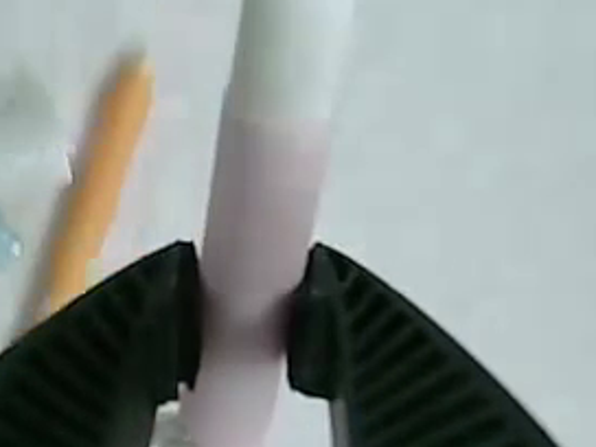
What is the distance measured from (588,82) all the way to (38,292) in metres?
0.18

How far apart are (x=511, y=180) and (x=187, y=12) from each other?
116 mm

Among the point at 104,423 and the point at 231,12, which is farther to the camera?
the point at 231,12

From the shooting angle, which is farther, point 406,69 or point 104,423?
point 406,69

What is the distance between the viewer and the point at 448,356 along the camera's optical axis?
0.11 metres

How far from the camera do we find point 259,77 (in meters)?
0.12

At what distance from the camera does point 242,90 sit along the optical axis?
121 mm

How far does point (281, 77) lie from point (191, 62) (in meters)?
0.15

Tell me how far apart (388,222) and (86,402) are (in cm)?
20.1

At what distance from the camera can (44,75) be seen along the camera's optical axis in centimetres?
25.7

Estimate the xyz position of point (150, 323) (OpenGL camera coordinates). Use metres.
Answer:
(-0.018, -0.012, -0.118)

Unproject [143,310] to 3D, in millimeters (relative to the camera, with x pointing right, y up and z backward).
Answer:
(-19, -11, -121)

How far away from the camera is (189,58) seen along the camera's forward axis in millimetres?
268

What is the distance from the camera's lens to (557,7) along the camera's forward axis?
0.989ft

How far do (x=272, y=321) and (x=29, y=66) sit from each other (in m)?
0.15

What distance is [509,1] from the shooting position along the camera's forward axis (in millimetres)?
296

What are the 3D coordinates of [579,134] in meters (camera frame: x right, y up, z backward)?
(0.089, 0.028, -0.314)

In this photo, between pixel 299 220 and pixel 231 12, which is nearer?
pixel 299 220

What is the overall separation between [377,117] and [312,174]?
0.548 ft

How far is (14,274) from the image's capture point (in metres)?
0.26

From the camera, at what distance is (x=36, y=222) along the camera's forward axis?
0.26m
